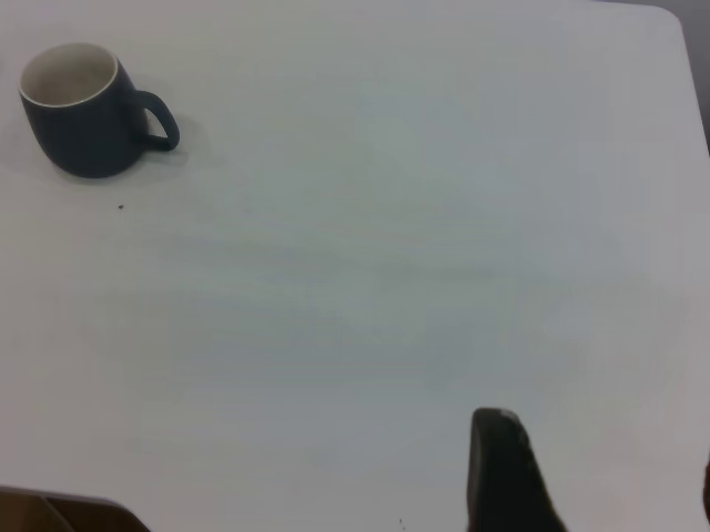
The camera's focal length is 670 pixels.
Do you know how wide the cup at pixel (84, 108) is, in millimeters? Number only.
89
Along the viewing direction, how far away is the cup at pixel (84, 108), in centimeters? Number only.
53.9
